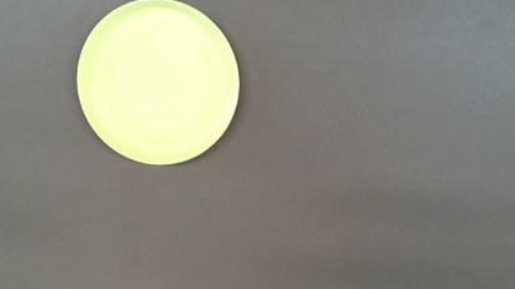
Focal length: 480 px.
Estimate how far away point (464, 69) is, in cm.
54.7
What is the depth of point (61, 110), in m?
0.572
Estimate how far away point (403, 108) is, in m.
0.561
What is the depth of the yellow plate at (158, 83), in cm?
53.7
